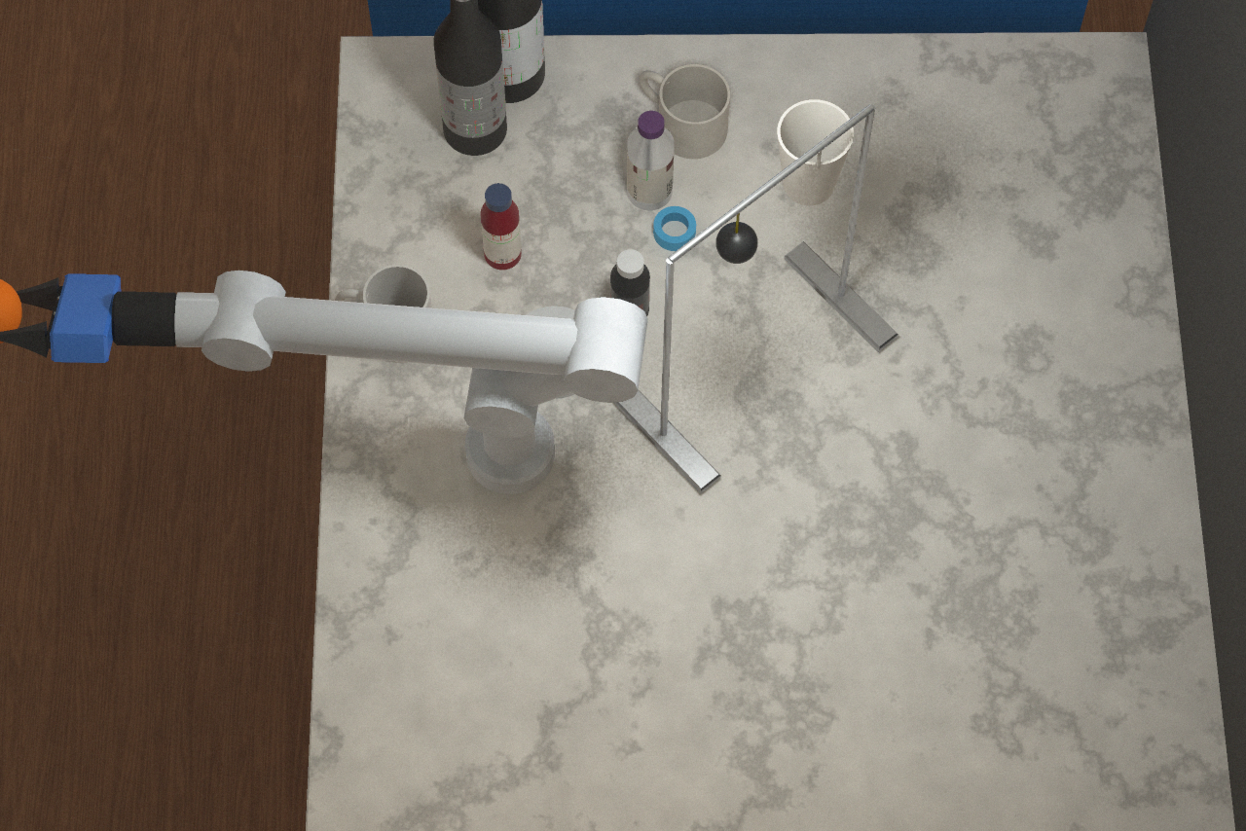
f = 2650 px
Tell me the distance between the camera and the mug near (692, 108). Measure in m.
3.2 m
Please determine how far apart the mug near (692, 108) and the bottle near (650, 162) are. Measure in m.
0.2 m
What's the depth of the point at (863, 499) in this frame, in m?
2.9 m
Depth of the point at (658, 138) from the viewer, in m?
3.0 m
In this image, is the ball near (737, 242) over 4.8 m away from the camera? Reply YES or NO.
NO
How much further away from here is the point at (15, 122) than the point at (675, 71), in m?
1.0 m
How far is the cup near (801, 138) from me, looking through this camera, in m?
2.8 m
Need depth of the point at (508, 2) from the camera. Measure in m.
3.0 m
